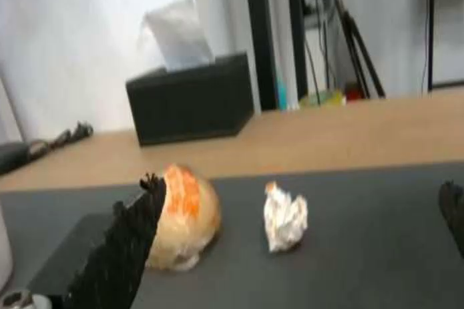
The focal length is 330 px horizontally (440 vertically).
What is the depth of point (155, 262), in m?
0.29
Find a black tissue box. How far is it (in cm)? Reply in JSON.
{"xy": [204, 101], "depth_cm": 56.3}
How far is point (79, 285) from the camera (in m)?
0.07
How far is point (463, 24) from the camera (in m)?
2.43
